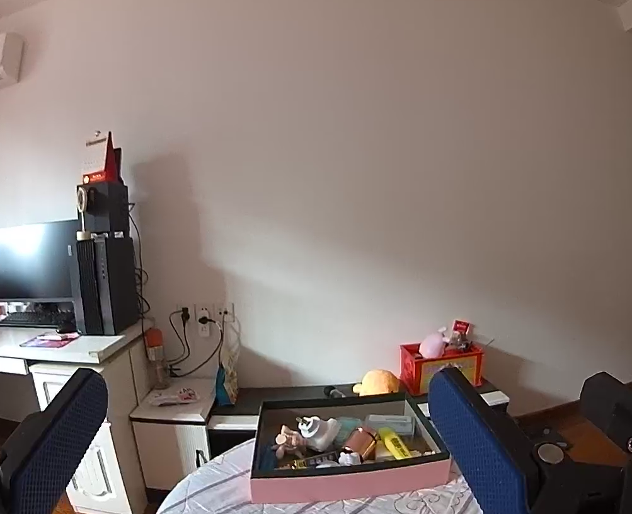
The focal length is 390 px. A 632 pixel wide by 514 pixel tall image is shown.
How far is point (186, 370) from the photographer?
5.237ft

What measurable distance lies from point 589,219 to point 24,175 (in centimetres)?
303.7

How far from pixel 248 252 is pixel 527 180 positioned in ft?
4.640

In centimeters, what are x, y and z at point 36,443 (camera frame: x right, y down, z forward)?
(-6.1, 4.3, 6.3)

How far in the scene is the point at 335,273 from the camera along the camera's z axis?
166.3cm

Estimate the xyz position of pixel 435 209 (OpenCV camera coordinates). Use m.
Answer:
(0.545, -0.211, 1.694)

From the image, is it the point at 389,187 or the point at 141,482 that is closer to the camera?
the point at 141,482

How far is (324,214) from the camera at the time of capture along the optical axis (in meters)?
1.656

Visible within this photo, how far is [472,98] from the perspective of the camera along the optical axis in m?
1.705

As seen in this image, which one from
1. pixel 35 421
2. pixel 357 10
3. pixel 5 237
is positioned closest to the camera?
pixel 35 421

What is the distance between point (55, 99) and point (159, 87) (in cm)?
60.3

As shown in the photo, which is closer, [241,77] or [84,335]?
[84,335]

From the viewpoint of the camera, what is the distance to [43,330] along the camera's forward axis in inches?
51.53

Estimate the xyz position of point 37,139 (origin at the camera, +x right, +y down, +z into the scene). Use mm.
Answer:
(-1403, -615, 1547)

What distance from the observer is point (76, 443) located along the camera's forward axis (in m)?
0.078

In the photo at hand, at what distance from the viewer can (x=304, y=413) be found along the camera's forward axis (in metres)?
0.688

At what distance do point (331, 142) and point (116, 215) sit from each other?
953 mm

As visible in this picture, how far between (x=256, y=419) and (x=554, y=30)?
2.647 metres

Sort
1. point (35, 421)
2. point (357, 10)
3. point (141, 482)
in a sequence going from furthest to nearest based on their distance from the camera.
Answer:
point (357, 10) > point (141, 482) > point (35, 421)

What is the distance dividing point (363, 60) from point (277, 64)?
40.7 cm

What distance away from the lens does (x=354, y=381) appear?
66.17 inches

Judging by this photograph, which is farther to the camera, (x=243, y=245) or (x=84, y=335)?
(x=243, y=245)

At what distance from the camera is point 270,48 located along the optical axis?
1.624 m
